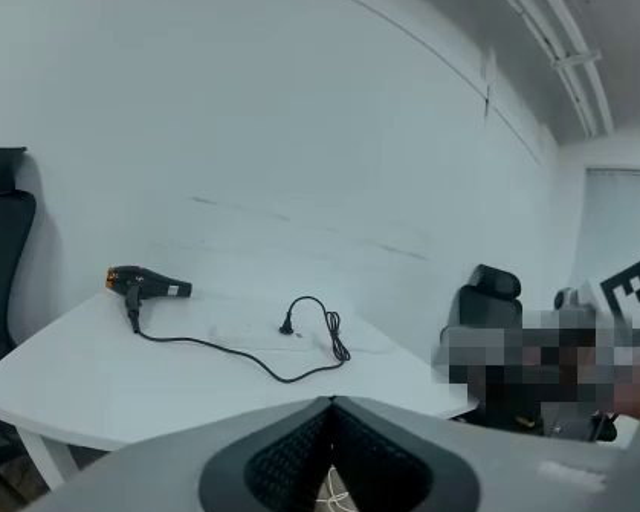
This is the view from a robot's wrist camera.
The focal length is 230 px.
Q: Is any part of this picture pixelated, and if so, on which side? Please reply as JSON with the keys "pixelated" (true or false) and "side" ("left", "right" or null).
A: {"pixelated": true, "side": "right"}
Q: Estimate how far from the lens the dryer at [148, 285] is. Answer in a sentence.
A: The z-distance from the camera to the dryer at [148, 285] is 0.555 m.
Q: Compute the depth of pixel [161, 178] in camera coordinates. Answer in a sentence.
A: Seen from the camera, pixel [161, 178] lies at a depth of 0.656 m.
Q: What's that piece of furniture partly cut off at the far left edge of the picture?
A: A black chair
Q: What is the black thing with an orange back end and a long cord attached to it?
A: It's a hair dryer.
